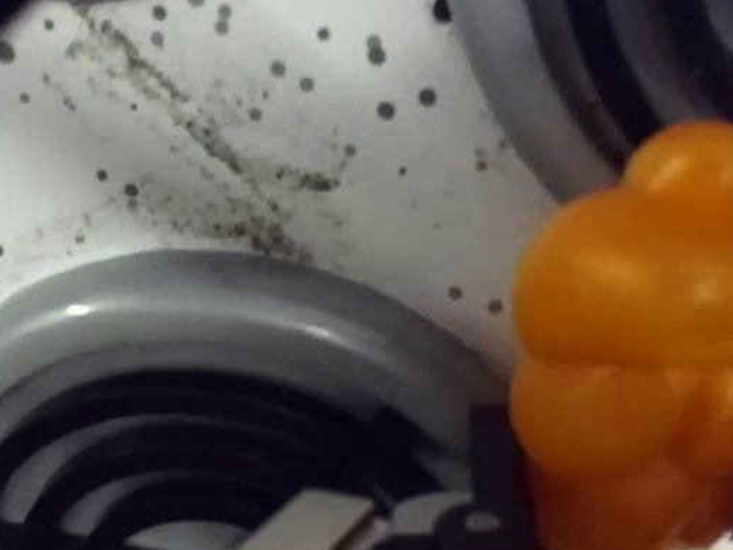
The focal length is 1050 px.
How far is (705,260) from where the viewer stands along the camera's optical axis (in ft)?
0.407

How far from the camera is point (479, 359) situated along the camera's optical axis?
0.598 ft

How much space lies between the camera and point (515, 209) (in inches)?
6.63

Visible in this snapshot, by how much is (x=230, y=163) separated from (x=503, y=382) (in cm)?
5.9

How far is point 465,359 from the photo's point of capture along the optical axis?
180mm

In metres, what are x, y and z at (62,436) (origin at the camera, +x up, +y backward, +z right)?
(-0.029, -0.193, -0.054)

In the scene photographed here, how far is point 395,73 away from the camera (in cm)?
16.3

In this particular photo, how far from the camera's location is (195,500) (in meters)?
0.191

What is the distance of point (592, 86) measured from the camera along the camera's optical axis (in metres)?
0.140

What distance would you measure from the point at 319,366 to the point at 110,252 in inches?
1.71

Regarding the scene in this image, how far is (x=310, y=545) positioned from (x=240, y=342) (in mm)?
69

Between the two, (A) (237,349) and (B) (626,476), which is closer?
(B) (626,476)

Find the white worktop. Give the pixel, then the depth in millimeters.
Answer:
(323, 110), 169 millimeters

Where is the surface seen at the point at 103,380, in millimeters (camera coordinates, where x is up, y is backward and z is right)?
(-19, -189, -46)

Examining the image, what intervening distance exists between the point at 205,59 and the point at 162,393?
0.057m

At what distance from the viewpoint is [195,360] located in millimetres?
183
